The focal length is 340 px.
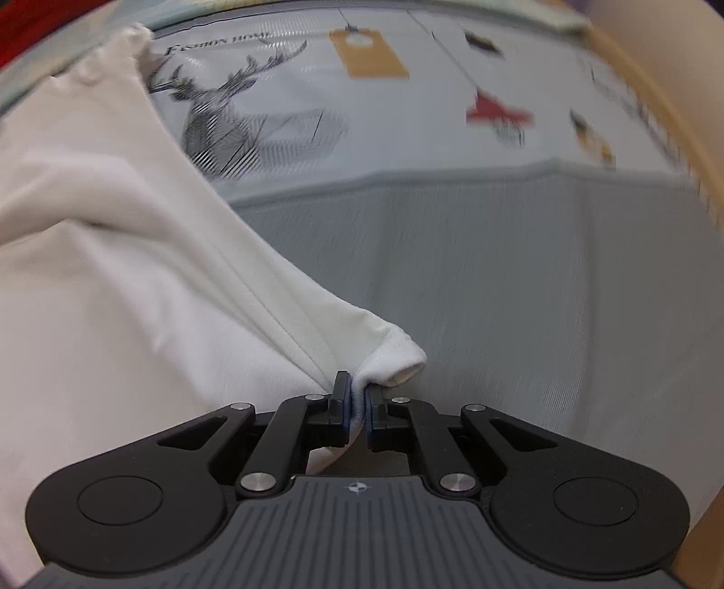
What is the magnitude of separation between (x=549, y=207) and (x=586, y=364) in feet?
0.39

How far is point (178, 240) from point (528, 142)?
28.9cm

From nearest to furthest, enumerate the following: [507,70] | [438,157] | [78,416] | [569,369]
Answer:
[78,416] < [569,369] < [438,157] < [507,70]

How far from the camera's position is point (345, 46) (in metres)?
0.27

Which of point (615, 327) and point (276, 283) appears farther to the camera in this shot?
point (615, 327)

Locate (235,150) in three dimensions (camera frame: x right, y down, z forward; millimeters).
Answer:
(-85, -109, 204)

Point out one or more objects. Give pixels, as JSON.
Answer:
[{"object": "white garment", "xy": [113, 281]}]

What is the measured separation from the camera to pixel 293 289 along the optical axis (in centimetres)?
14.0

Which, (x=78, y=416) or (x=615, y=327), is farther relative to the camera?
(x=615, y=327)

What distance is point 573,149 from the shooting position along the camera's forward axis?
263 millimetres

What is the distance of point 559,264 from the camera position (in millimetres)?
203

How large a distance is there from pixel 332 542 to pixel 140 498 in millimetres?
36

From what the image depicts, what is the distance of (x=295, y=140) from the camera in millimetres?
216

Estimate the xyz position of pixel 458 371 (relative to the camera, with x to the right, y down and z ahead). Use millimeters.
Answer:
(52, 33, 175)

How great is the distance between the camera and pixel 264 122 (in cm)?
21.6

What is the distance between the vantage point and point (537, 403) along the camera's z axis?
6.65 inches

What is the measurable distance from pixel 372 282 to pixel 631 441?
209 mm

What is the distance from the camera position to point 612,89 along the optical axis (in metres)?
0.38
